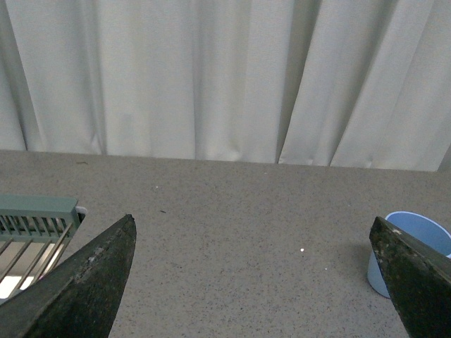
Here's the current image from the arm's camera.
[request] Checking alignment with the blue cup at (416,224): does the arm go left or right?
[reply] I'd say right.
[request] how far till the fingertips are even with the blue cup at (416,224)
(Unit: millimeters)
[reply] About 213 millimeters along the axis.
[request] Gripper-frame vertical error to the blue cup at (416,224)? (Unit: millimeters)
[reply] It's 183 millimeters down in the gripper's frame.
